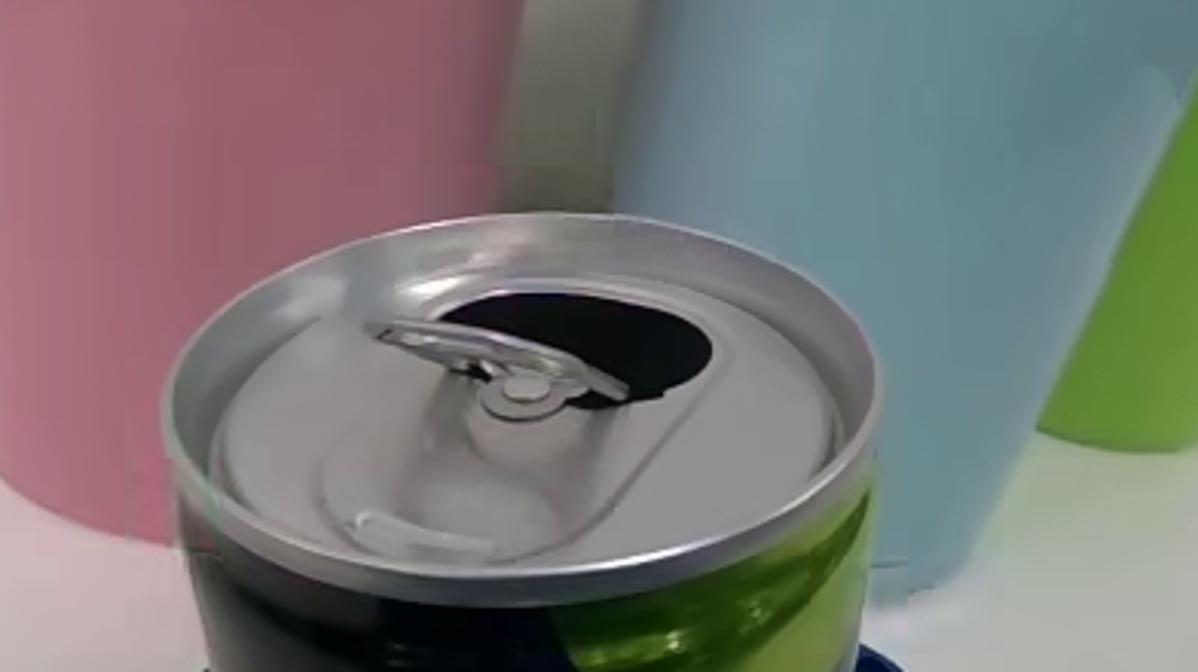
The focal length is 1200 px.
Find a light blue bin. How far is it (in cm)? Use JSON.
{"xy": [955, 68], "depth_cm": 28.0}
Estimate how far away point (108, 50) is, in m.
0.272
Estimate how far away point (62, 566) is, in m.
0.335
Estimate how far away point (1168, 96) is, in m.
0.300
